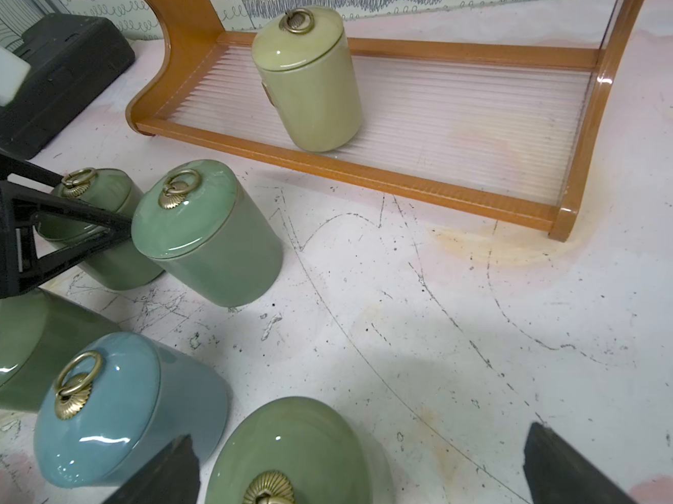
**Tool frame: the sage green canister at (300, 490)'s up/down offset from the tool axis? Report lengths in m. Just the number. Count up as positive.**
-0.050

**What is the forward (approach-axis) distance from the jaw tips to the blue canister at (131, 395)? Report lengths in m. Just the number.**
0.066

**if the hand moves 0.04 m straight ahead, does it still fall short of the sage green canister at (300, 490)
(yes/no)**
no

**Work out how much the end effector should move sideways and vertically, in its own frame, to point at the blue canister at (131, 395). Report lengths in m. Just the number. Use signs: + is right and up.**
[-0.120, -0.052]

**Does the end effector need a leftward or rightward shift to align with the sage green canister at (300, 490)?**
left

